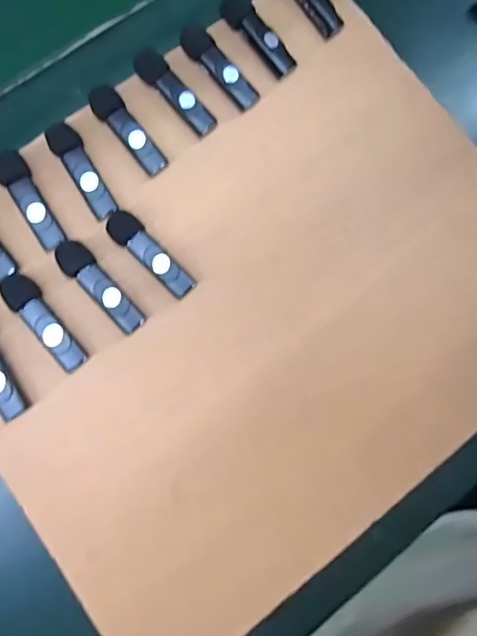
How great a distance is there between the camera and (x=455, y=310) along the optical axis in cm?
34.4

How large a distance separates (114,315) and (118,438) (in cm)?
6.9

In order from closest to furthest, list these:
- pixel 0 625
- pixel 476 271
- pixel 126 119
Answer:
pixel 126 119, pixel 476 271, pixel 0 625

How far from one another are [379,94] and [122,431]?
0.870 ft

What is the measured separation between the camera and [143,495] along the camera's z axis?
1.044ft

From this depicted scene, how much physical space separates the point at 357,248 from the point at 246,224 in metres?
0.072

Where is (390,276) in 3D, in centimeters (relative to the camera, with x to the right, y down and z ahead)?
(9.5, -2.8, 34.2)

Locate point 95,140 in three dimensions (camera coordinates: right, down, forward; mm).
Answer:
(-88, -108, 309)

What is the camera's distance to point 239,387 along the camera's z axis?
332mm

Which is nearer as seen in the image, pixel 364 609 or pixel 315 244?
pixel 315 244

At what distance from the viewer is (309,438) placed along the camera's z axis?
333mm

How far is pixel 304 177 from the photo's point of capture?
0.331m

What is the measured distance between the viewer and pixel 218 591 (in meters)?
0.319

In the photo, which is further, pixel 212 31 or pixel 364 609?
pixel 364 609

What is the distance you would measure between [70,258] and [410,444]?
0.225 meters

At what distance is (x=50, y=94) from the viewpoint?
1.205 feet

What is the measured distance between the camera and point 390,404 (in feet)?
1.107

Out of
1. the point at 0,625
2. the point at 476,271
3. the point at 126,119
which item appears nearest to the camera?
the point at 126,119

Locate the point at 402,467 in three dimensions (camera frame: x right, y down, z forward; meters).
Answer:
(0.093, 0.082, 0.332)

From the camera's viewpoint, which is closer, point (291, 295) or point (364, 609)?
point (291, 295)

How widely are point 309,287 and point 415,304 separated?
0.218 feet

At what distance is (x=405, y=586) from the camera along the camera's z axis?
44.0 cm

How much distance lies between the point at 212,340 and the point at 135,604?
146 millimetres
